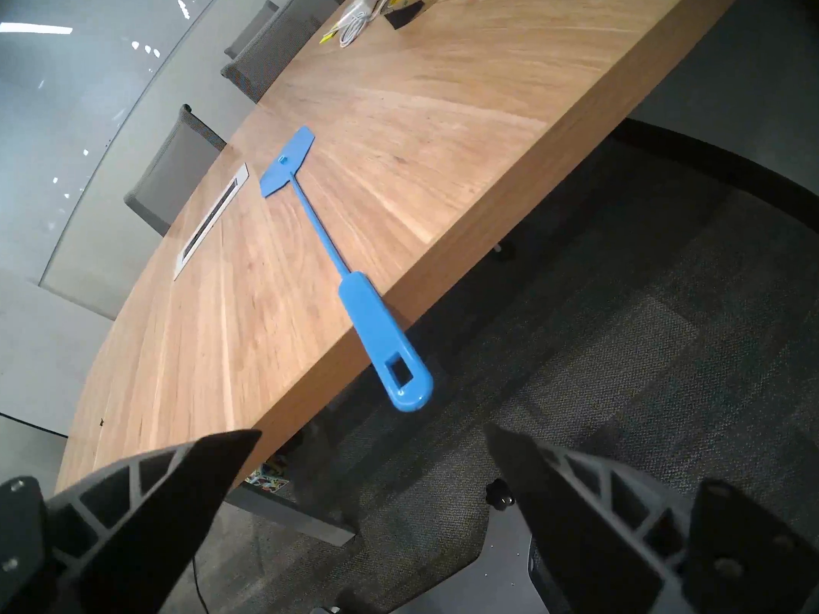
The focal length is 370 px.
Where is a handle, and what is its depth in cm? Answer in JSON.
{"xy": [404, 376], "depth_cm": 17.8}
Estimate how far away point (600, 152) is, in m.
1.012
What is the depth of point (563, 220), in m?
1.014
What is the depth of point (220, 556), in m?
1.500
